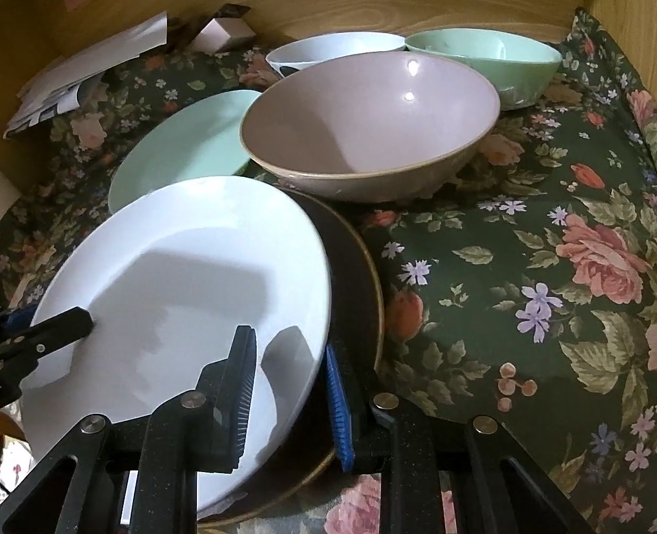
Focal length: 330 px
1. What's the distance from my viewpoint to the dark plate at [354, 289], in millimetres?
Approx. 140mm
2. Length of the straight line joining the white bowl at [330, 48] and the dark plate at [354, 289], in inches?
Approx. 12.6in
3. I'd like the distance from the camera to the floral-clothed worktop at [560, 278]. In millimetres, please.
Approx. 129mm
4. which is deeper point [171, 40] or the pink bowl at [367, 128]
Point [171, 40]
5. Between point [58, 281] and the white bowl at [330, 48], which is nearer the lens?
Point [58, 281]
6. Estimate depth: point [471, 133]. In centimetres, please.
Approx. 16.8cm
